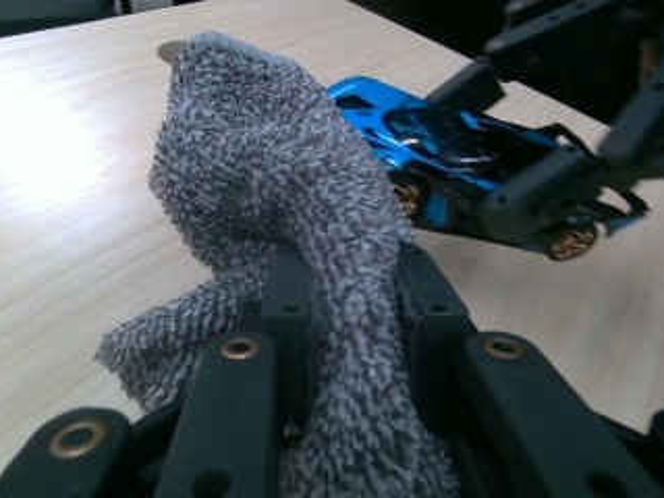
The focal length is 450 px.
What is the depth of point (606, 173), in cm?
14.8
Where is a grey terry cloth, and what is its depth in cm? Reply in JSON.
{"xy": [268, 175], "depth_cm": 10.1}
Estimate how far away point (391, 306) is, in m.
0.08
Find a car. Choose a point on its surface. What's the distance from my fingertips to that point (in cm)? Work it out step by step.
Where the fingertips would meet: at (341, 279), depth ≈ 11.4 cm
Car: at (457, 154), depth ≈ 17.1 cm
Ahead = object depth − fingertip depth = 17.1 − 11.4 = 5.7 cm
Right of the fingertips ≈ 4.9 cm
Down from the fingertips ≈ -4.3 cm
Total distance = √(ahead² + right² + down²) = √(5.7² + 4.9² + (-4.3)²) = 8.7 cm
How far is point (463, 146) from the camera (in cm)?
17.4
